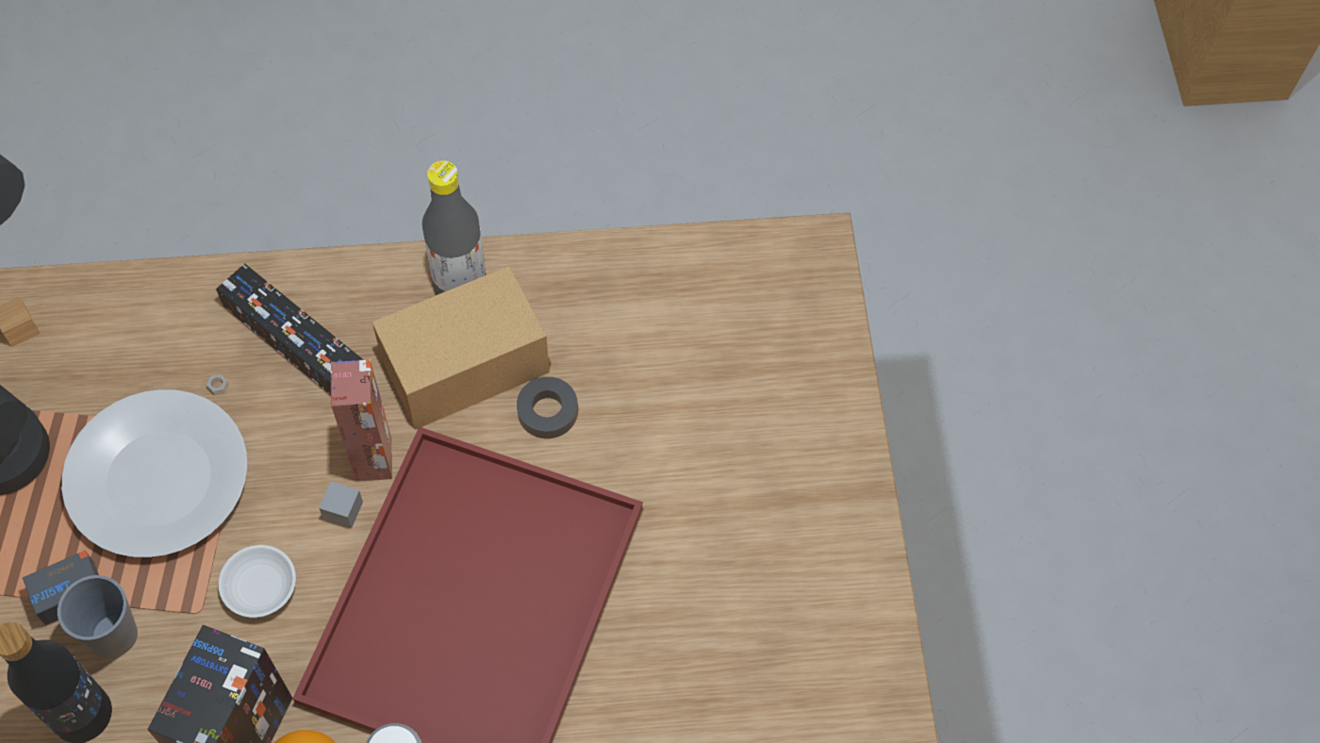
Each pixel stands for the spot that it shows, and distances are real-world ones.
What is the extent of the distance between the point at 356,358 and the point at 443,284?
0.12 m

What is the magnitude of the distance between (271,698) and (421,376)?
36.1cm

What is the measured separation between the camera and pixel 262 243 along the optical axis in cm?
298.1

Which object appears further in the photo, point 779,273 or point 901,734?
point 779,273

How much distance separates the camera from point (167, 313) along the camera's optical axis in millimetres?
1926

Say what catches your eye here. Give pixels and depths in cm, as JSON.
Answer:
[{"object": "plate", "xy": [154, 473], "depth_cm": 183.0}, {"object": "box", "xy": [56, 584], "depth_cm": 173.9}]

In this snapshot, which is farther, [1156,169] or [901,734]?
[1156,169]

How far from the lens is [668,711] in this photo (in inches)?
68.16

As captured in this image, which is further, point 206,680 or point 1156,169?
point 1156,169

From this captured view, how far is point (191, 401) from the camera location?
6.079ft

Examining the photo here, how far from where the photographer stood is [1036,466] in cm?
282.0

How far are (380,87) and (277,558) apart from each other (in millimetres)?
1532

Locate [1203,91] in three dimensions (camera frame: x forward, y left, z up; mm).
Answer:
(3117, -978, 503)

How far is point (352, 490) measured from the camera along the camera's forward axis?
1799 mm

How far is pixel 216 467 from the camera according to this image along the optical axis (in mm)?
1832

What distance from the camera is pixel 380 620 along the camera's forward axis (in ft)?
5.79

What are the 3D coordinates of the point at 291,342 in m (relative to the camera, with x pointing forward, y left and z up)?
(1.866, 0.396, 0.031)

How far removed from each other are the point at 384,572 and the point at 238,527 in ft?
0.54
